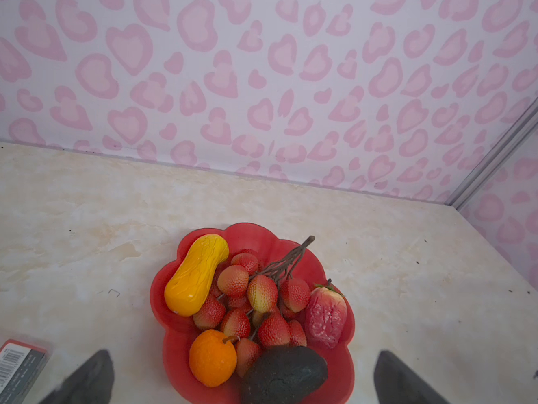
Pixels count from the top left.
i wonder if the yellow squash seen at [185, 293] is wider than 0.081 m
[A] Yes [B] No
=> B
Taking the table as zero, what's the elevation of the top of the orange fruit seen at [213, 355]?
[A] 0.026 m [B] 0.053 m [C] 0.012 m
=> B
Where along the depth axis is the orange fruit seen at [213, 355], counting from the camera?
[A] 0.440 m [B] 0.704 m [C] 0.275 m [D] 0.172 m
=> C
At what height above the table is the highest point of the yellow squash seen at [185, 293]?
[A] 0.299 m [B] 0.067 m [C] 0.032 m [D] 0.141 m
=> B
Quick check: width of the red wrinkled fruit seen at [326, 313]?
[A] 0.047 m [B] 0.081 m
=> A
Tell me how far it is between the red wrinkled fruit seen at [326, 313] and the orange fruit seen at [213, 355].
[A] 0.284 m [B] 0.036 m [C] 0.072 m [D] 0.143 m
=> D
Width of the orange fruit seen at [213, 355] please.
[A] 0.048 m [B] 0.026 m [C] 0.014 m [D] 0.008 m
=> A
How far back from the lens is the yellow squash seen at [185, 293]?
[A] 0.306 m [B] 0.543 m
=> A
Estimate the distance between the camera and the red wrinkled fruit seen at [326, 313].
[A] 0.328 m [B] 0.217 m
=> A
